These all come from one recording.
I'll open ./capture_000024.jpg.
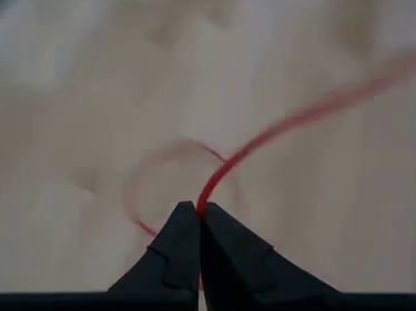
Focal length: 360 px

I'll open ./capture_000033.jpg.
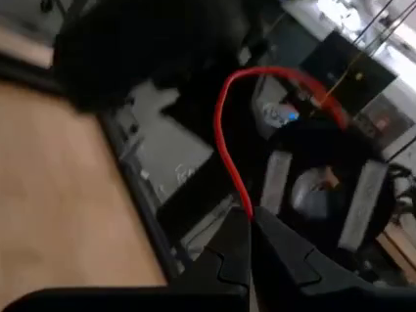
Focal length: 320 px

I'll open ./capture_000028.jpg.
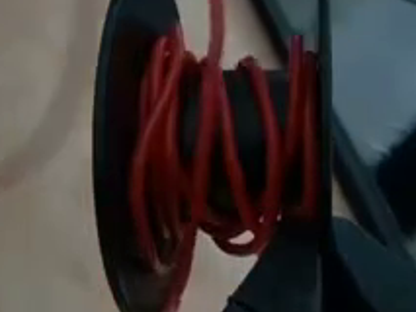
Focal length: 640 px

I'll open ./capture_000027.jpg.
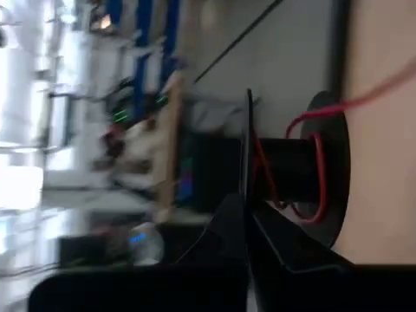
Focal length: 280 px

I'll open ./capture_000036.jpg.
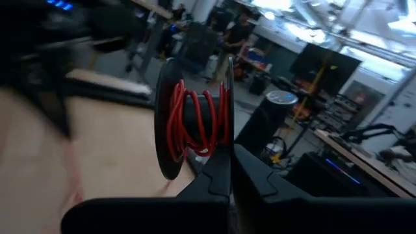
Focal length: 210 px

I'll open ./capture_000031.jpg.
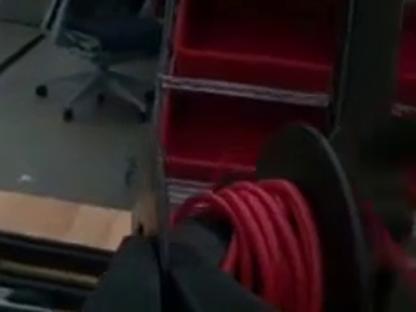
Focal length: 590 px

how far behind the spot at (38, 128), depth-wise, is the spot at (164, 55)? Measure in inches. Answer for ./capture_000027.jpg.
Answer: 41.4 inches.
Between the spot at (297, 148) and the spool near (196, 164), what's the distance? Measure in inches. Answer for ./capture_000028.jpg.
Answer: 0.7 inches.
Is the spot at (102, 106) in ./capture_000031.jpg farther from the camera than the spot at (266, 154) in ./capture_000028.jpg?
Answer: Yes.
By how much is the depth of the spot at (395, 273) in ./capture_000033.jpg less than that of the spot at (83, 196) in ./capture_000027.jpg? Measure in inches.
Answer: 78.4 inches.
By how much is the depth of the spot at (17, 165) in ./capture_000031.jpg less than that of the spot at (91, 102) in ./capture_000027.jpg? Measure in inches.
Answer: 77.4 inches.
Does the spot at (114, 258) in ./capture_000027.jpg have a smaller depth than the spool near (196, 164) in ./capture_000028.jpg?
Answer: No.
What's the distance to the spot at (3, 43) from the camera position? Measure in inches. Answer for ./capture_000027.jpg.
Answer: 158.6 inches.
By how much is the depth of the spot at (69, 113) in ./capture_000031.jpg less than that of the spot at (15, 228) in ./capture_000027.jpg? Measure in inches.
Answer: 34.7 inches.
